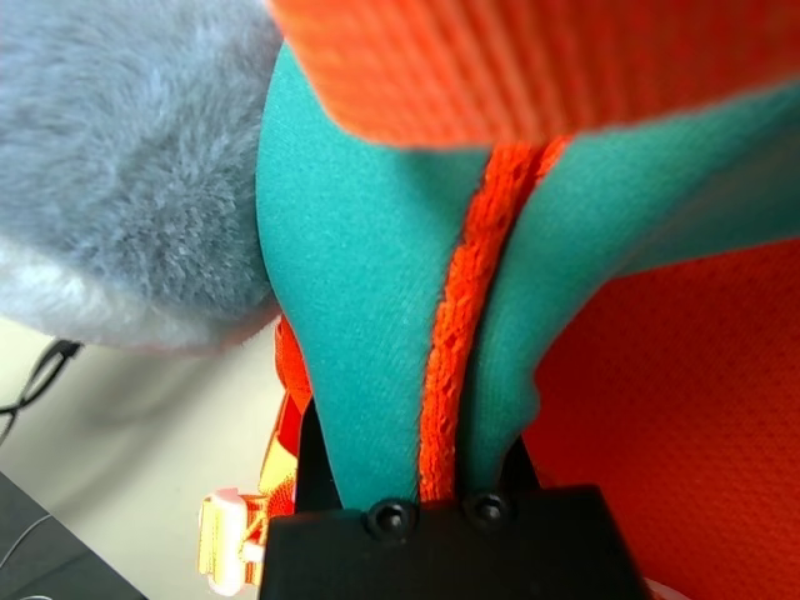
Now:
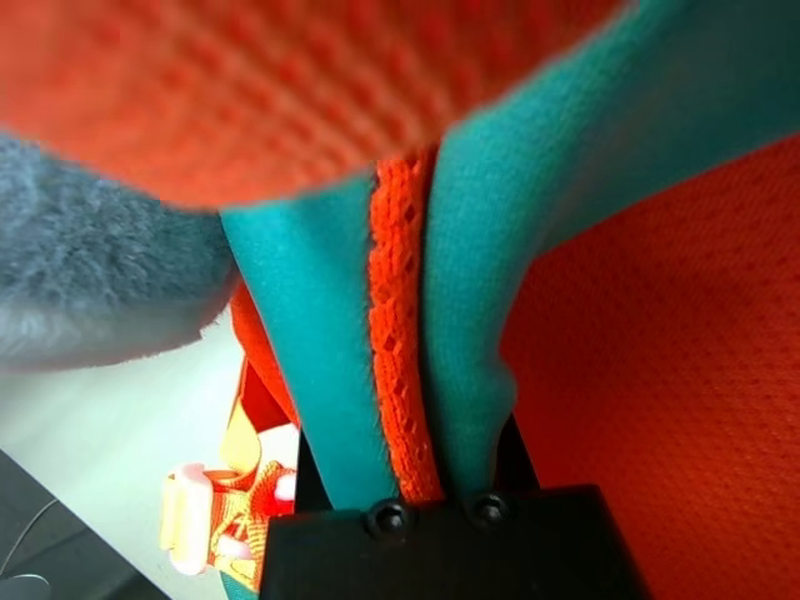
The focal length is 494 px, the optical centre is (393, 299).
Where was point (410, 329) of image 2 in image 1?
moved
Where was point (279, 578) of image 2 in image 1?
on the gripper
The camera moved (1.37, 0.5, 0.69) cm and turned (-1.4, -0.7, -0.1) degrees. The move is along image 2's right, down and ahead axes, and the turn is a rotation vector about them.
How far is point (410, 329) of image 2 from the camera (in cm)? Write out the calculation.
In image 1: it moved, so can't triangulate
Depth ≈ 5.9 cm
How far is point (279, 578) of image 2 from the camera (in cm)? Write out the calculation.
In image 1: it moves with the camera, so can't triangulate
Depth ≈ 6.2 cm
